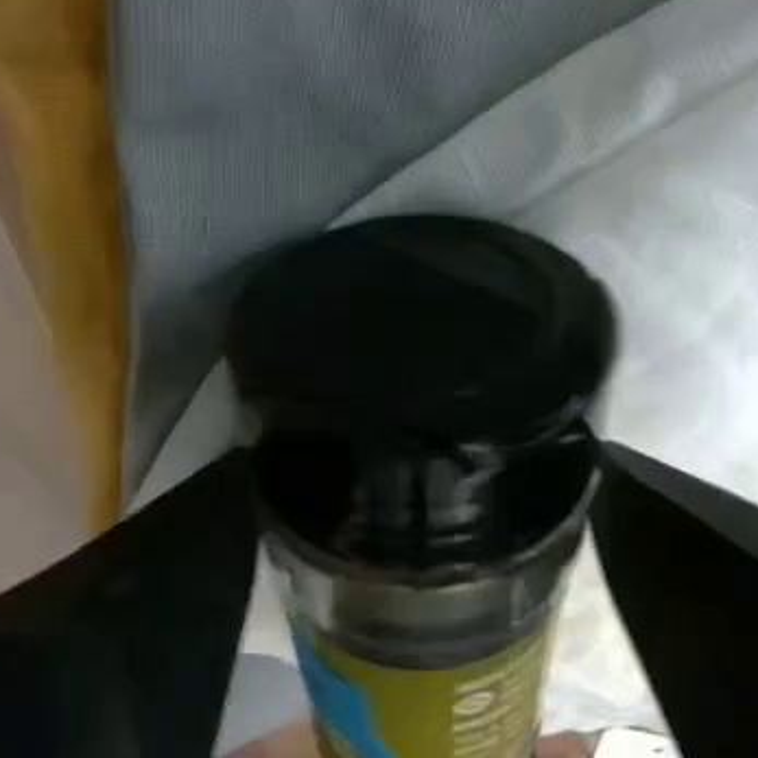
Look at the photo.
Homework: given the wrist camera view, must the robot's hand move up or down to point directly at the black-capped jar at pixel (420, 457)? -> Direction: up.
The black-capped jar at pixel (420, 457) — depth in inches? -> Its depth is about 2.9 inches.
